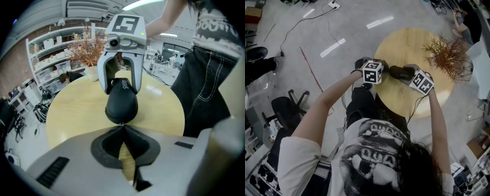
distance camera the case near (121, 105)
0.10 m
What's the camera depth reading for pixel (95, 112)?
0.14 m
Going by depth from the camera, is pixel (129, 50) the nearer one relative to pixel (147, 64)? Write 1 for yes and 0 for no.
1
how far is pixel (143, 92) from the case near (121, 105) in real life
0.15 m
